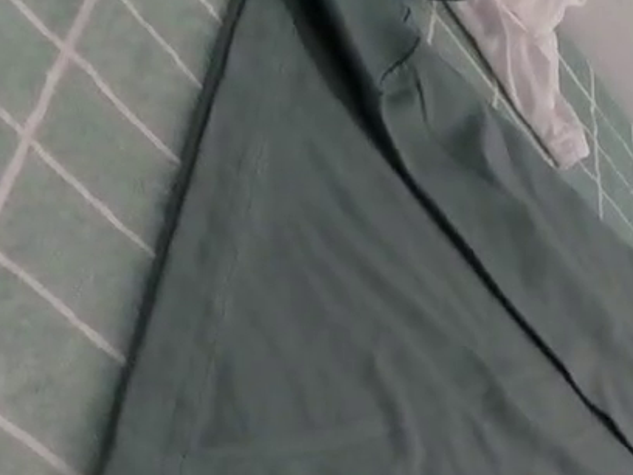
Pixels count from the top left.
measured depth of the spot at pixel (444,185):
532 mm
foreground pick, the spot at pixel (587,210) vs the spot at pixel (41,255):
the spot at pixel (41,255)
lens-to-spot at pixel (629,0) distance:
805 mm
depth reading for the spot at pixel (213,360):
362 mm
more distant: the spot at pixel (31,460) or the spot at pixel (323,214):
the spot at pixel (323,214)
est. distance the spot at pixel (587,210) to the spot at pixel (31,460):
434 mm
